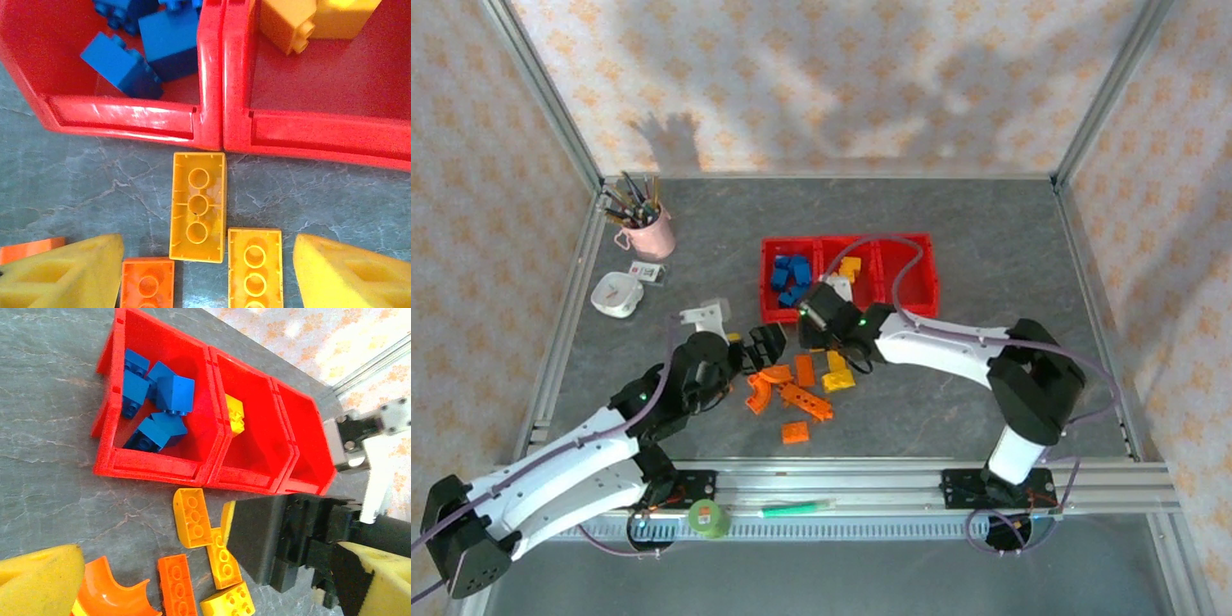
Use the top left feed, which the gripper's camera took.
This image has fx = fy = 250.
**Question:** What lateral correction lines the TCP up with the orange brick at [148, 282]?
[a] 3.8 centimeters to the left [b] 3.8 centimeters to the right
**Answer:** [a] 3.8 centimeters to the left

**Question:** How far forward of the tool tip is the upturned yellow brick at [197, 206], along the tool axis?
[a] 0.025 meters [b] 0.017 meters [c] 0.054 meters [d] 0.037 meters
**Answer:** [c] 0.054 meters

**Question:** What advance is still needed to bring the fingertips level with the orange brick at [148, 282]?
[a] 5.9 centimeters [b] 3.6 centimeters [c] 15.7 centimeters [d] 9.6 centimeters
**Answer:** [b] 3.6 centimeters

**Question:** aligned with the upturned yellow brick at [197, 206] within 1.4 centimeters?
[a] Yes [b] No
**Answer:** [b] No

